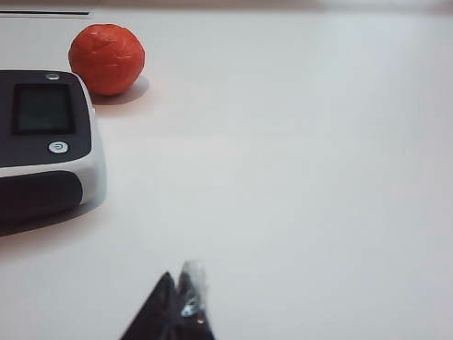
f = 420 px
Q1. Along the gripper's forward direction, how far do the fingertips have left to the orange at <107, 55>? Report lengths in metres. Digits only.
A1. 0.321

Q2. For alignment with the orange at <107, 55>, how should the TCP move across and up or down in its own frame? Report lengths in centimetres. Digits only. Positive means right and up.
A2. -10.7, -8.4

